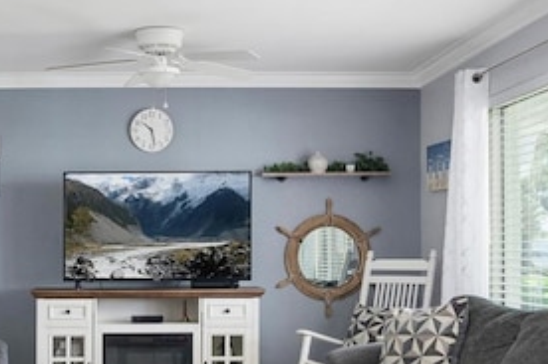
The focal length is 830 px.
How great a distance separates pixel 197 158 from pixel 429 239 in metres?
1.70

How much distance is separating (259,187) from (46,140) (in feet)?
5.06

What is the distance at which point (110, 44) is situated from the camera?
5011 mm

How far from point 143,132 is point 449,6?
2250mm

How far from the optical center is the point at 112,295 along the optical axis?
208 inches

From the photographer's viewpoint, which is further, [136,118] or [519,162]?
[136,118]

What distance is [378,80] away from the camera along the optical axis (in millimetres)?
6146

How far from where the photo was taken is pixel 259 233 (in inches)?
233

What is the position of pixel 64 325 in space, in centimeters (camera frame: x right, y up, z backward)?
(-136, -93, -522)

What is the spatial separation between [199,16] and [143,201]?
63.4 inches

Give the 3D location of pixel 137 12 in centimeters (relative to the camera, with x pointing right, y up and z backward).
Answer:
(-72, 88, -439)

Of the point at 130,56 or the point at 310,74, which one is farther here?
the point at 310,74

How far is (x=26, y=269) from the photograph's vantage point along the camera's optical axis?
564 centimetres

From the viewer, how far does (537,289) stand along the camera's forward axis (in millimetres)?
4628

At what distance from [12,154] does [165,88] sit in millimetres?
1175

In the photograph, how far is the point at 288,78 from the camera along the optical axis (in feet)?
19.7

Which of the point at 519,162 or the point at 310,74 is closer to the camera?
the point at 519,162

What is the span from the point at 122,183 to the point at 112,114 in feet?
1.72

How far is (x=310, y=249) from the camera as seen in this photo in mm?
5984

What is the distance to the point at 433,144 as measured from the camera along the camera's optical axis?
19.5ft

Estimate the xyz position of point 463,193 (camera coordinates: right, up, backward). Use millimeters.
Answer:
(1074, -82, -5051)
